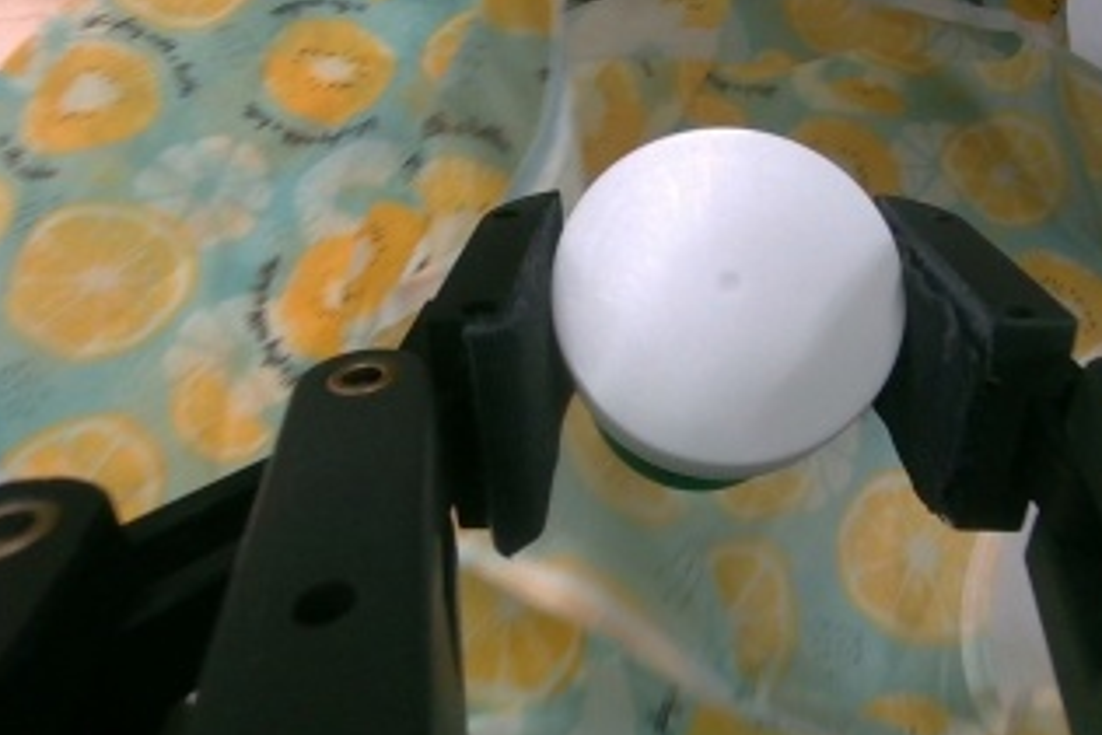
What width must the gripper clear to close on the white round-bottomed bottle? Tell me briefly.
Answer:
I'd say 3.9 centimetres.
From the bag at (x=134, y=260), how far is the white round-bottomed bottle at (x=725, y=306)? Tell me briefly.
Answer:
That's roughly 24.2 centimetres.
